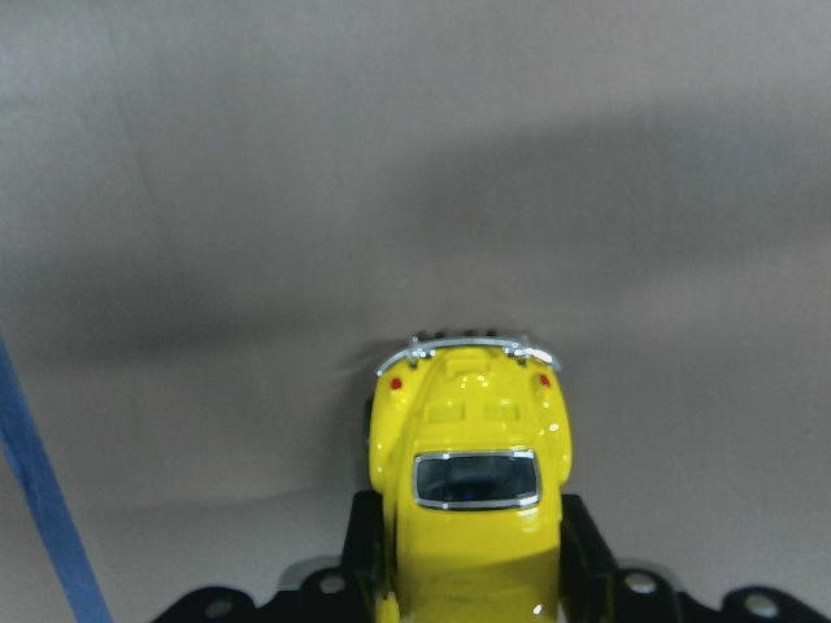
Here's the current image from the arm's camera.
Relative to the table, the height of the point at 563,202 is zero centimetres.
